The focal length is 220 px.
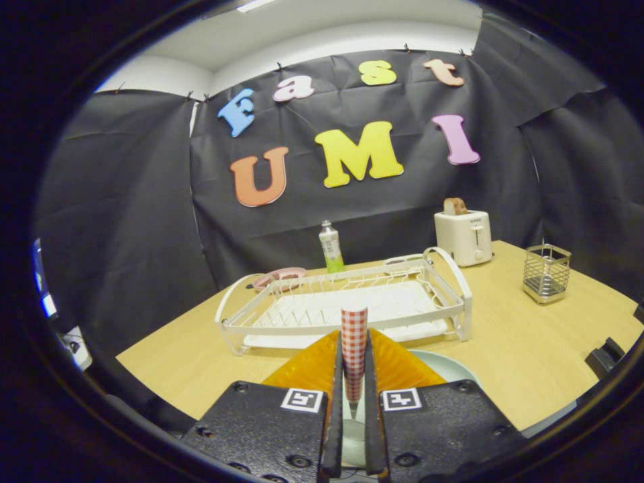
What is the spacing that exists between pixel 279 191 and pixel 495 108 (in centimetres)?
124.8

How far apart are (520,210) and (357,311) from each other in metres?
1.097

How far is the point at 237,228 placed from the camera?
102.7 centimetres

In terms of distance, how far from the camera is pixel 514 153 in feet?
2.099

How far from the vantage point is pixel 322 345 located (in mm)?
122

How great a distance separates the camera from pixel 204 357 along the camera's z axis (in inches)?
12.80

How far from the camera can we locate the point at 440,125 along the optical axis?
0.755 metres

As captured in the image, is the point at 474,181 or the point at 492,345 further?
the point at 474,181

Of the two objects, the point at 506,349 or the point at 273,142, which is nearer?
the point at 506,349

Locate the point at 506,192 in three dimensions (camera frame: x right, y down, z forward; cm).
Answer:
(84.1, -27.5, 70.3)

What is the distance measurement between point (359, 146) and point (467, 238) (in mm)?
645

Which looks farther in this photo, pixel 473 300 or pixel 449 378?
pixel 473 300

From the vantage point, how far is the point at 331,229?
70.0 centimetres

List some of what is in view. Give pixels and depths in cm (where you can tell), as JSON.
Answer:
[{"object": "pink bowl", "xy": [280, 276]}, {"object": "table", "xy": [524, 349]}, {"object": "white dish rack", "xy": [314, 308], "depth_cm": 49.0}, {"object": "green-labelled bottle", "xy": [331, 247], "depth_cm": 68.7}, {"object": "wire basket", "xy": [546, 272]}, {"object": "white toaster", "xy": [464, 236], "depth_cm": 51.5}]

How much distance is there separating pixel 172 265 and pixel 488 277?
4.117 ft

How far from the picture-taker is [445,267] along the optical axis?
0.567 metres

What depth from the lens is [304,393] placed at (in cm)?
6.4

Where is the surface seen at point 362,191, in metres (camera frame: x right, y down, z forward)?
(0.168, -0.246, 0.892)
